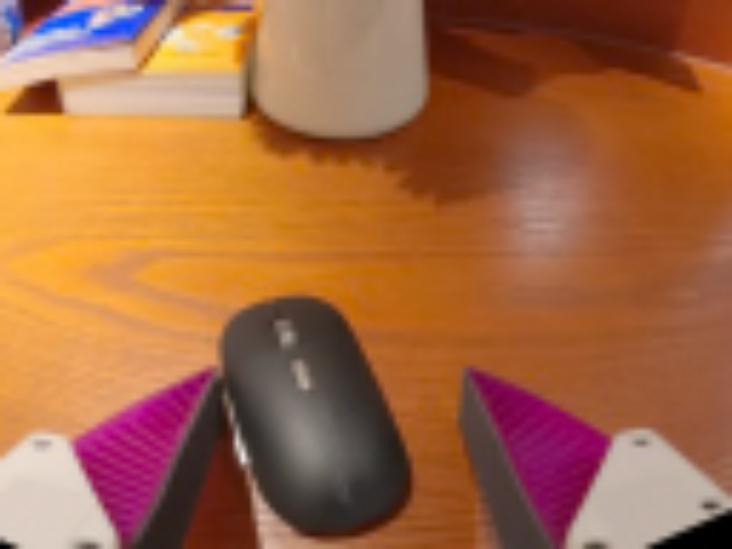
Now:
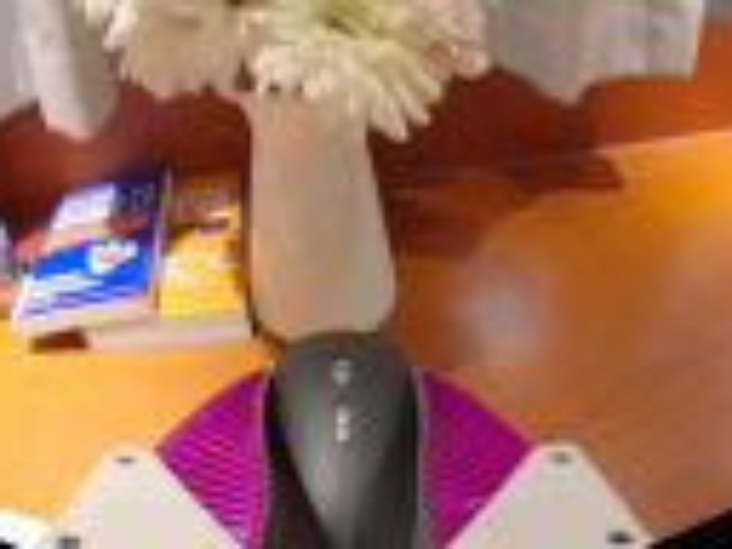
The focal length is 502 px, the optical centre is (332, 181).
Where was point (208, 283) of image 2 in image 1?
[209, 49]
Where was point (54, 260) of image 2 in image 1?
[57, 22]
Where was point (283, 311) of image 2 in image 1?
[284, 88]
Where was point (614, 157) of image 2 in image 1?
[694, 67]
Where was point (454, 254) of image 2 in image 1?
[503, 90]
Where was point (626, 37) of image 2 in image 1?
out of view
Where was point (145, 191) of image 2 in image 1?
out of view
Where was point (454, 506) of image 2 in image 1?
on the gripper
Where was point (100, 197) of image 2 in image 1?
out of view
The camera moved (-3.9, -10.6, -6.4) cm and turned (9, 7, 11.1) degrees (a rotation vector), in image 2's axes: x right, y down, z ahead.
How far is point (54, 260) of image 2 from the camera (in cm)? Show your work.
Match in image 1: (57, 22)
Lens distortion: too large to triangulate
Estimated depth ~ 42.8 cm
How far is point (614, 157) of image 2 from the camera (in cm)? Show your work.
Match in image 1: (694, 67)
Lens distortion: too large to triangulate
Estimated depth ~ 62.6 cm
